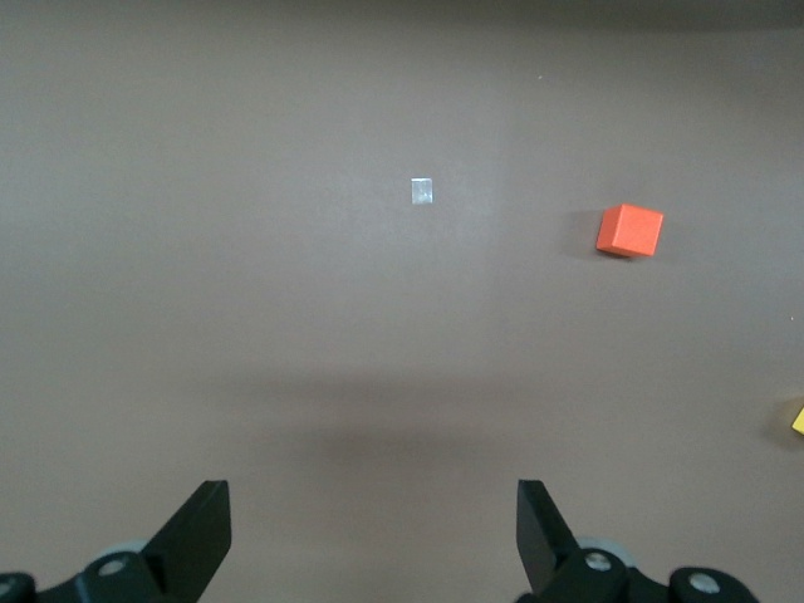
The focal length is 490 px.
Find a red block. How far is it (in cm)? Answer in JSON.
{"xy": [630, 229], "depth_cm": 54.5}
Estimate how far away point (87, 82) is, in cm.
56.6
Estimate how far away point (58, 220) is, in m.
0.577
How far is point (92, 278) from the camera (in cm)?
58.2
